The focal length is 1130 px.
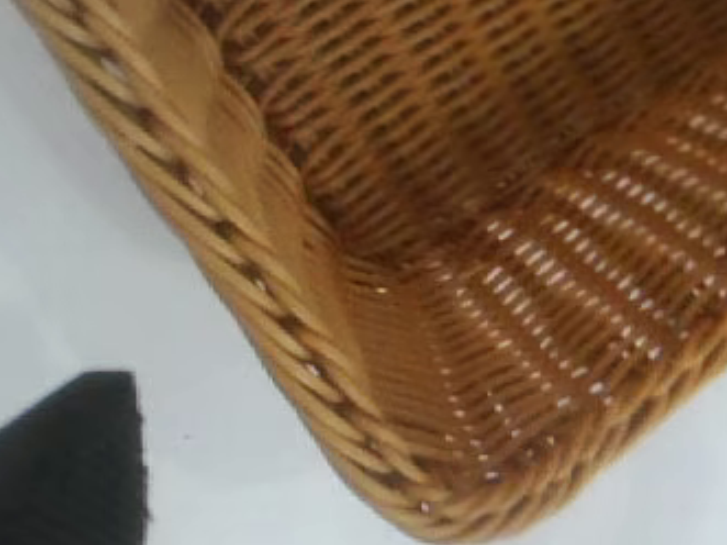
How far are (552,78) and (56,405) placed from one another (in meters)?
0.239

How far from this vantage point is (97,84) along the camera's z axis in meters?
0.204

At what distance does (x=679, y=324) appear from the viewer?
0.892 feet

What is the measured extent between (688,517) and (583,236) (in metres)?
0.149

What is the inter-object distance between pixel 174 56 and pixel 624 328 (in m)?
0.127

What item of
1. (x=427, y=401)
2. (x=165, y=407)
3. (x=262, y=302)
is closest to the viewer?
(x=262, y=302)

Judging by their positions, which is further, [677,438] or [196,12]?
[677,438]

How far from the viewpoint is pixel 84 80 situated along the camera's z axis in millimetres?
204

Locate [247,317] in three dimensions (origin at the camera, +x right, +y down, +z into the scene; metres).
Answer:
(-0.023, 0.009, 0.231)

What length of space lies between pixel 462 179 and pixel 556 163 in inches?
1.21

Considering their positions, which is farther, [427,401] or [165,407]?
[165,407]

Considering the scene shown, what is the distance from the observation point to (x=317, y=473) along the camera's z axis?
0.343 metres

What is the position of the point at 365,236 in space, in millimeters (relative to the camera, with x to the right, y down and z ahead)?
(1, -10, 316)

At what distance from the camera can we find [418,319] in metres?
0.306

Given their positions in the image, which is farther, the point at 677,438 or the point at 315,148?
the point at 677,438

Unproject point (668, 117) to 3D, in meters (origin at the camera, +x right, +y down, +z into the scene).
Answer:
(0.091, -0.046, 0.332)

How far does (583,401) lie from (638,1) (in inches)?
5.16

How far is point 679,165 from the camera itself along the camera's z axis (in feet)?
1.032

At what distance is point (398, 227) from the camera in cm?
31.8

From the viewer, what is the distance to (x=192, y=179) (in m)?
0.213

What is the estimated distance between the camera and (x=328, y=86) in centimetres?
30.0

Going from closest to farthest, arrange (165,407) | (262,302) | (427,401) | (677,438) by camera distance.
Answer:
1. (262,302)
2. (427,401)
3. (165,407)
4. (677,438)

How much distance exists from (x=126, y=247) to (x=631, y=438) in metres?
0.138
